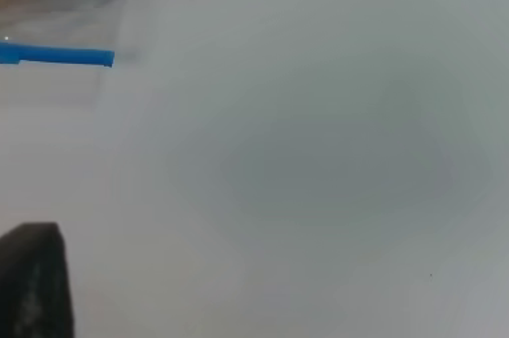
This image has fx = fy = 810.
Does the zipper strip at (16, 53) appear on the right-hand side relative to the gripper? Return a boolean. False
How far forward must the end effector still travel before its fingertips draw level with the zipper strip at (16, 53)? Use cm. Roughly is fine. Approximately 31 centimetres.
